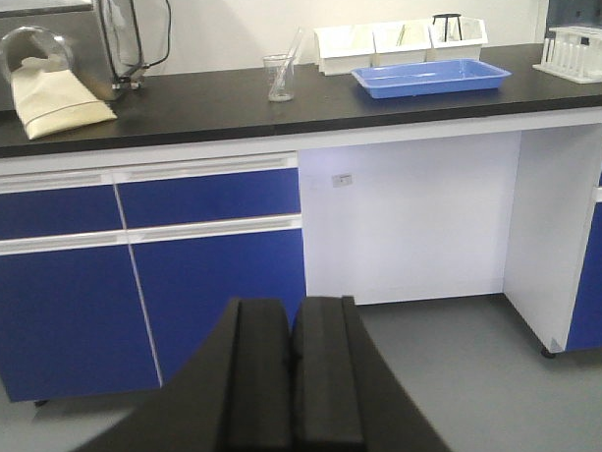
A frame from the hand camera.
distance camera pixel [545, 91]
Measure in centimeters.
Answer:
102.1 cm
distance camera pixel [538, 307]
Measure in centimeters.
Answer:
140.7 cm
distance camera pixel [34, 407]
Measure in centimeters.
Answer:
129.5 cm
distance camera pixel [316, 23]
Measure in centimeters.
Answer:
155.9 cm
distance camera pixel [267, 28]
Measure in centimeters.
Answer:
155.8 cm
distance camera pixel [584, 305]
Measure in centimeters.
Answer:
123.5 cm
